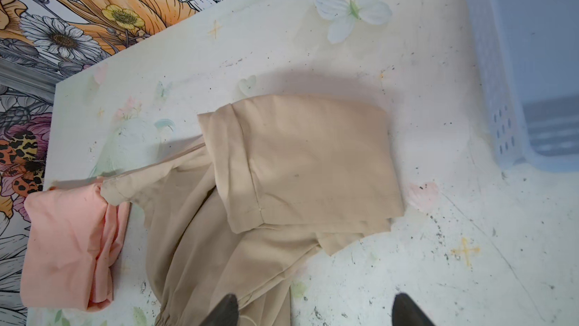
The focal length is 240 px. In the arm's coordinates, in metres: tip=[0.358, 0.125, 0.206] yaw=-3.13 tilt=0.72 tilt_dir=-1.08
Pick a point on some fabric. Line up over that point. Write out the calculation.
Fabric: pixel (283, 187)
Going straight down, the gripper lands at: (377, 244)
Gap right in the image ≈ -0.090 m
Gap up in the image ≈ 0.060 m
Image right, in the arm's axes = (cos(yaw), sin(yaw)) = (cos(-3.13), sin(-3.13)) = (-1.000, -0.012)
Image up, in the arm's axes = (-sin(yaw), cos(yaw)) = (0.012, -1.000)
Move = gap right * image right + gap up * image up = -0.090 * (-1.000, -0.012) + 0.060 * (0.012, -1.000) = (0.091, -0.059) m
Goal = tip + move = (0.358, 0.125) + (0.091, -0.059) = (0.449, 0.066) m
Length of the move = sqrt(0.091^2 + (-0.059)^2) = 0.108 m
Already lined up (within 0.02 m)? 0.108 >= 0.02, so no
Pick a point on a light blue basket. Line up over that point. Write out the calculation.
Light blue basket: pixel (564, 8)
Going straight down, the gripper lands at: (377, 244)
Gap right in the image ≈ 0.194 m
Gap up in the image ≈ 0.223 m
Image right, in the arm's axes = (cos(yaw), sin(yaw)) = (cos(-3.13), sin(-3.13)) = (-1.000, -0.012)
Image up, in the arm's axes = (-sin(yaw), cos(yaw)) = (0.012, -1.000)
Move = gap right * image right + gap up * image up = 0.194 * (-1.000, -0.012) + 0.223 * (0.012, -1.000) = (-0.191, -0.225) m
Goal = tip + move = (0.358, 0.125) + (-0.191, -0.225) = (0.167, -0.100) m
Length of the move = sqrt((-0.191)^2 + (-0.225)^2) = 0.295 m
Already lined up (within 0.02 m)? 0.295 >= 0.02, so no
